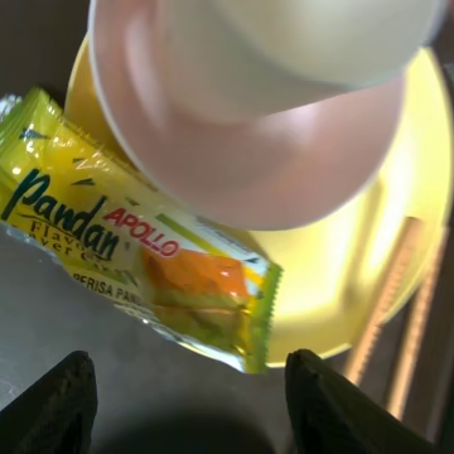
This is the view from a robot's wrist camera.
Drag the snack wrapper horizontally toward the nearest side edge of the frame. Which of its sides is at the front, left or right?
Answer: left
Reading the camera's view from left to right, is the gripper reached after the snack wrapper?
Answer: yes
